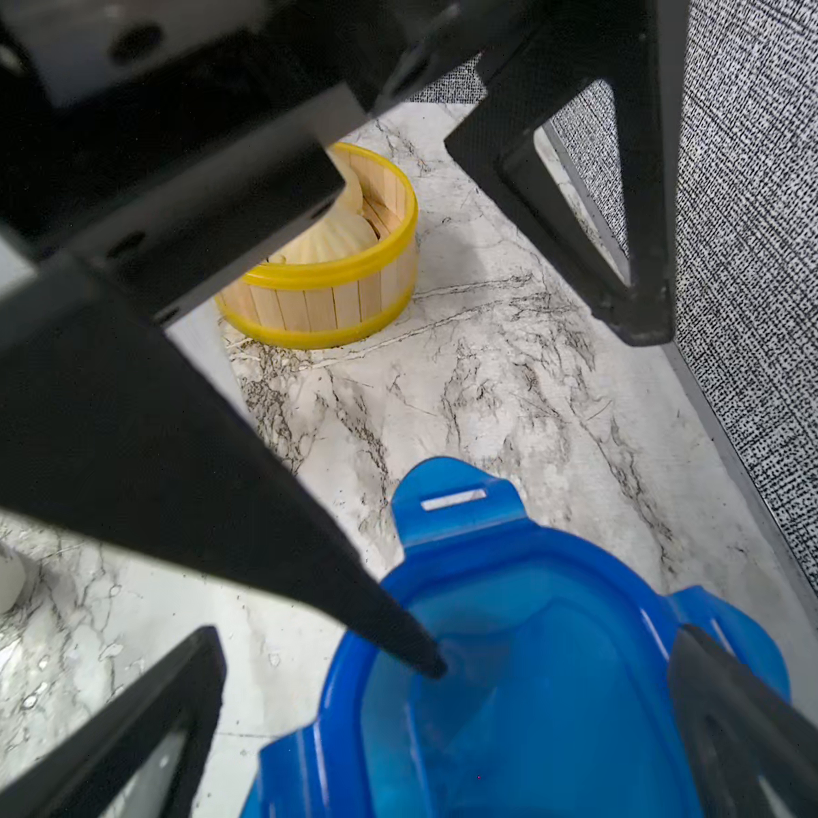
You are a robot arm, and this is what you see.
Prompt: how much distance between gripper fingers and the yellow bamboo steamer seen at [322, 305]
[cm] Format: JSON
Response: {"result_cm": 24.8}

